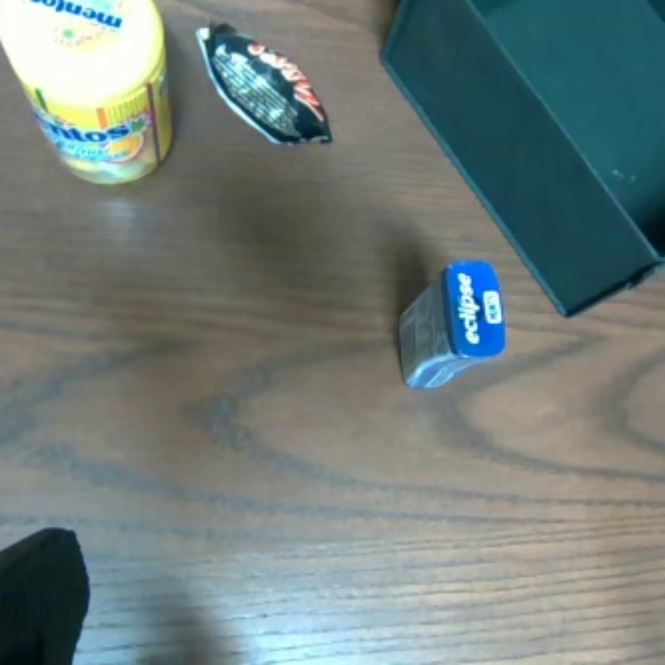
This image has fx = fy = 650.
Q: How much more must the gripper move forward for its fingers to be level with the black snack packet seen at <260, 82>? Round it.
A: Something like 28 centimeters.
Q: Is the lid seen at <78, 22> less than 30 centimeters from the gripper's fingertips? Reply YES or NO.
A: YES
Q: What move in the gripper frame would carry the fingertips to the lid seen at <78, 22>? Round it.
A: You'd move 11 centimeters left, 7 centimeters up and 18 centimeters forward.
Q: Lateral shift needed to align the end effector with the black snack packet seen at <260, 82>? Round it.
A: From here, 6 centimeters left.
